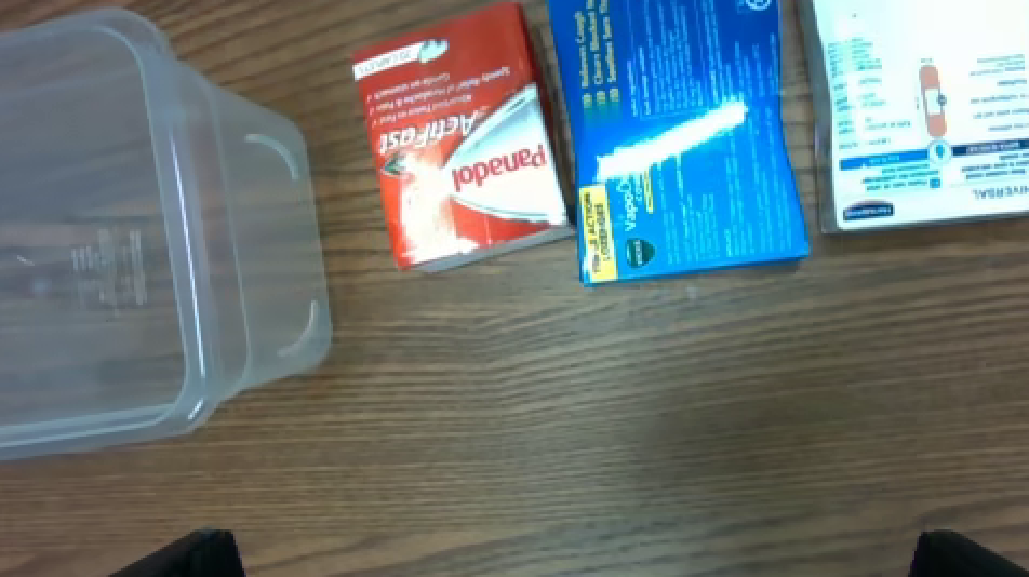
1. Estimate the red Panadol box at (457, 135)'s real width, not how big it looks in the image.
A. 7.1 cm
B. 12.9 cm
A. 7.1 cm
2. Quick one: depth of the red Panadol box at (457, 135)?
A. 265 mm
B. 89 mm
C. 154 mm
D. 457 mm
A. 265 mm
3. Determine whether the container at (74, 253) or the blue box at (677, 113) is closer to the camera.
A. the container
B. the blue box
B. the blue box
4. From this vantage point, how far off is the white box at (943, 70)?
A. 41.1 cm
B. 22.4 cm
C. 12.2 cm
B. 22.4 cm
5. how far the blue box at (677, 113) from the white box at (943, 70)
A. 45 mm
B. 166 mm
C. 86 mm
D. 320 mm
C. 86 mm
